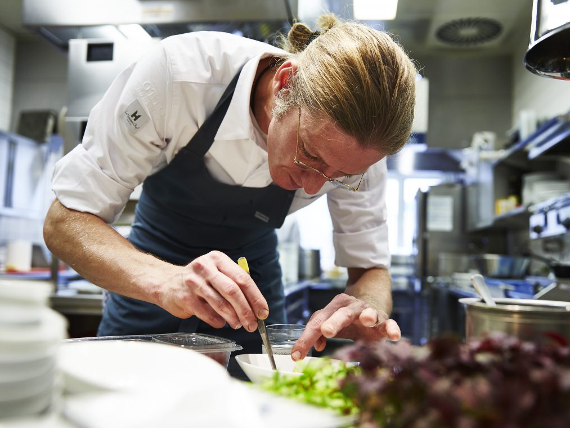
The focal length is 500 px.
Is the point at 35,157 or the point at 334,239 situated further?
the point at 35,157

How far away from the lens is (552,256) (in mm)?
4329

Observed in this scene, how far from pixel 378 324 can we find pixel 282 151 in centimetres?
48

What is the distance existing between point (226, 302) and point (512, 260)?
3.63 metres

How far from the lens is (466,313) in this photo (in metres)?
0.79

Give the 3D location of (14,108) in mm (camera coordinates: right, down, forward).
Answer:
(-3363, -1314, 6372)

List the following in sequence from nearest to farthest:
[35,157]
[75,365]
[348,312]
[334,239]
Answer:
[75,365] < [348,312] < [334,239] < [35,157]

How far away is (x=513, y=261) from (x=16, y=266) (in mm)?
4548

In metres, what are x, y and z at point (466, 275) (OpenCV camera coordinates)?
(1.65, 0.55, 4.53)

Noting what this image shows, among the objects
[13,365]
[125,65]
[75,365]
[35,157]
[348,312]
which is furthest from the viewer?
[35,157]

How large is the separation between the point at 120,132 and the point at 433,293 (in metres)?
4.78

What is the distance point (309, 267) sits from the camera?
5120 millimetres

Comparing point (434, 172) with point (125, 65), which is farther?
point (434, 172)

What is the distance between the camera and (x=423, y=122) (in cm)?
505

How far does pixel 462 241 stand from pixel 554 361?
587 cm

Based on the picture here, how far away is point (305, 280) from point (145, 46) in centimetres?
264

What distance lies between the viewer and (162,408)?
0.45m

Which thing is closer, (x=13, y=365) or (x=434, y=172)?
(x=13, y=365)

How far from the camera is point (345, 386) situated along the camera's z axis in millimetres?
514

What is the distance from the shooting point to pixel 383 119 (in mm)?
1104

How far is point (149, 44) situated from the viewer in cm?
290

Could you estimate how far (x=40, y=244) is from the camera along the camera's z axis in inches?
226

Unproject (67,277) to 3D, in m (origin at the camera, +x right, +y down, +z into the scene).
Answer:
(-1.92, 0.56, 4.51)
